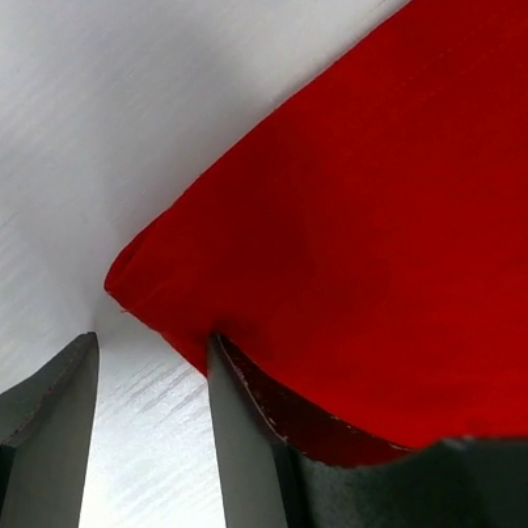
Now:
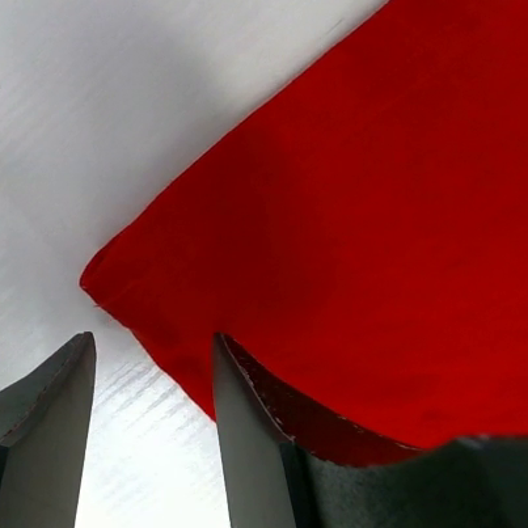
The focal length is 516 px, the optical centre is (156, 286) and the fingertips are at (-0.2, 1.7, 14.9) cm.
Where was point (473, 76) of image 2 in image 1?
out of view
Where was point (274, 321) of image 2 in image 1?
[309, 323]
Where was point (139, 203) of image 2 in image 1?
[167, 196]
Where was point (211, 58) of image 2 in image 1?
[238, 45]
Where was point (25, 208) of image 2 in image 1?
[45, 201]
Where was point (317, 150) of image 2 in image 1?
[358, 140]
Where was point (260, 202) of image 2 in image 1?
[295, 196]
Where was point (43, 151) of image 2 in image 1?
[64, 140]
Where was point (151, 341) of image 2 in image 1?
[180, 344]
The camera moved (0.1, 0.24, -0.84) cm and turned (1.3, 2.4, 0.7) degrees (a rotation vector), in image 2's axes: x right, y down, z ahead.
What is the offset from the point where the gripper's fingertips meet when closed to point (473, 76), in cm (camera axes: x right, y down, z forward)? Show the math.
In image 1: out of view, so can't triangulate
Estimated depth ~ 13.4 cm
Right of the camera ~ 8.4 cm
Down from the camera ~ -5.5 cm
From the fingertips = (right, down, depth) - fingertips = (8.4, -5.5, 13.4) - (-0.2, 1.7, 14.9) = (8.6, -7.2, -1.5) cm
If I closed now, would that point be between the fingertips? no
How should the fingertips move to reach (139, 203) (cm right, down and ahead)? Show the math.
In image 1: (167, 196)
Lens distortion: small
Without the rotation = (167, 196) rotated by (-1.3, -2.4, -0.7) degrees = (144, 208)
Shift in x = 144 - 139 = 5 px, too small to triangulate
Estimated depth ~ 14.6 cm
Right of the camera = (x - centre x) * depth / focal length = (139 - 156) * 14.6 / 516 = -0.5 cm
Down from the camera = (y - centre y) * depth / focal length = (203 - 286) * 14.6 / 516 = -2.3 cm
From the fingertips = (right, down, depth) - fingertips = (-0.5, -2.3, 14.6) - (-0.2, 1.7, 14.9) = (-0.3, -4.0, -0.3) cm
If I closed now, would that point be between the fingertips? no
